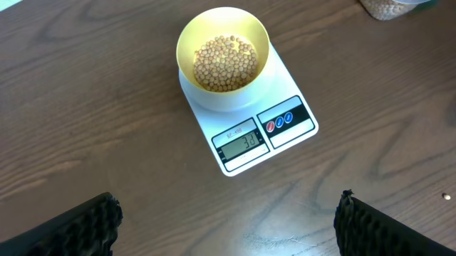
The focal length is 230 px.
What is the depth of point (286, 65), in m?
0.366
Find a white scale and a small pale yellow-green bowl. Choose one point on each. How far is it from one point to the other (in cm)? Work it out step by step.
White scale: pixel (249, 134), depth ≈ 32.9 cm
Small pale yellow-green bowl: pixel (225, 21), depth ≈ 31.2 cm
Difference in the image plane ≈ 15.6 cm
Depth difference = 32.9 − 31.2 = 1.7 cm
Straight-line distance = √(difference in the image plane² + depth difference²) = √(15.6² + 1.7²) = 15.7 cm
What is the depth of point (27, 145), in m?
0.376
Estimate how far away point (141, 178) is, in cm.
34.9
